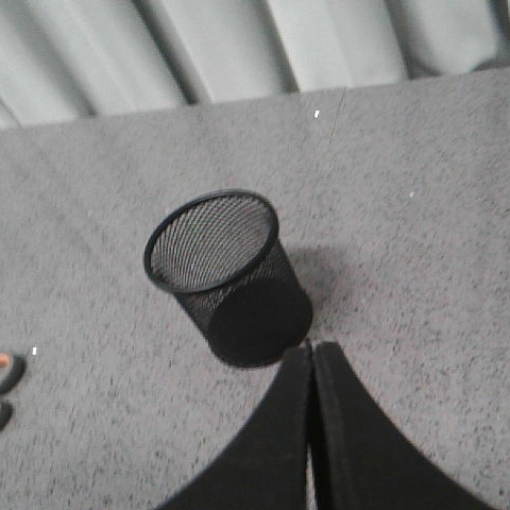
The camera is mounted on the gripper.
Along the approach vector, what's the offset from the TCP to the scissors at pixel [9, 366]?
26.4 centimetres forward.

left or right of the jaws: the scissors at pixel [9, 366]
Hmm, left.

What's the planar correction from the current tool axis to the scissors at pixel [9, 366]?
Move 24.3 centimetres left and 16.8 centimetres down.

